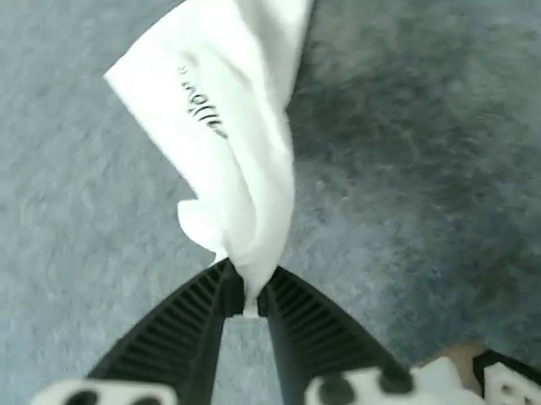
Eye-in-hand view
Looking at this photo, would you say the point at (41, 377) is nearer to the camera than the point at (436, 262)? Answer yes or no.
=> no
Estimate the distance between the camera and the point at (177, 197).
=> Roughly 27.3 centimetres.
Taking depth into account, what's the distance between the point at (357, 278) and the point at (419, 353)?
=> Somewhere around 5.3 centimetres.
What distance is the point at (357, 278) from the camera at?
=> Depth: 23.0 centimetres.
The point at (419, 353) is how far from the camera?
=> 21.6 centimetres or so.
